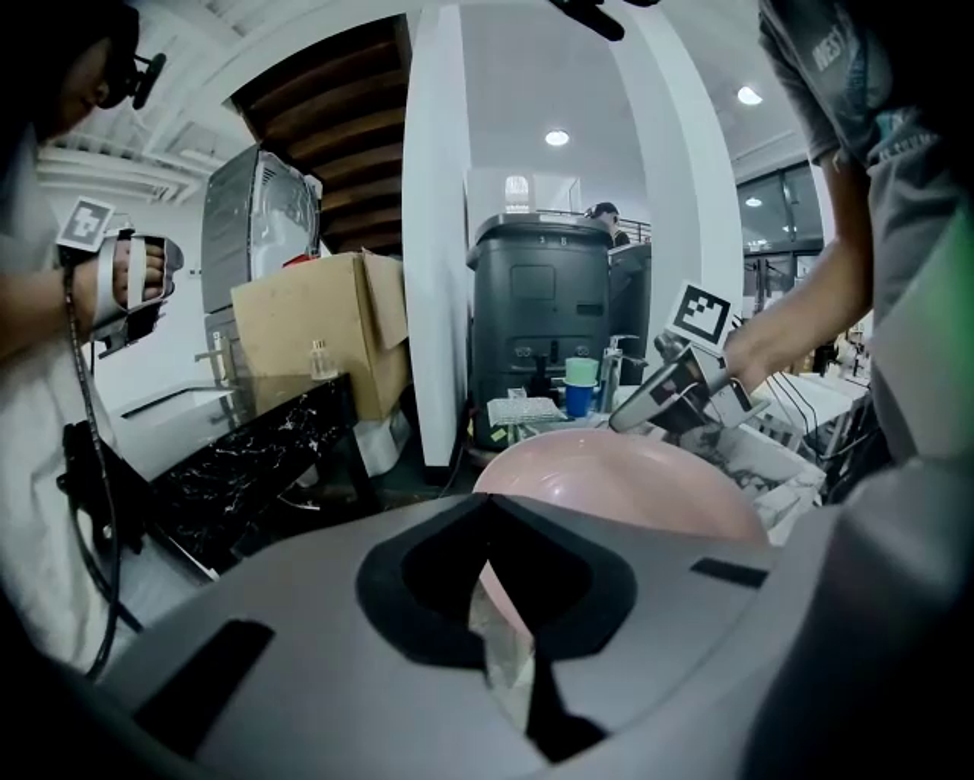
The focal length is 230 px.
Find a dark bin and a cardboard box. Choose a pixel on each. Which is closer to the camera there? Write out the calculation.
Dark bin: at (539, 320), depth ≈ 80.4 cm
Cardboard box: at (311, 329), depth ≈ 53.1 cm
Depths: 53.1 < 80.4
Closer to the camera: cardboard box
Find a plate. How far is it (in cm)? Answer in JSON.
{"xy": [609, 480], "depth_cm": 24.2}
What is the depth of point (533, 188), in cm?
151.9
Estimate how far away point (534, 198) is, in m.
1.54
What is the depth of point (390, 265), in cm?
61.9
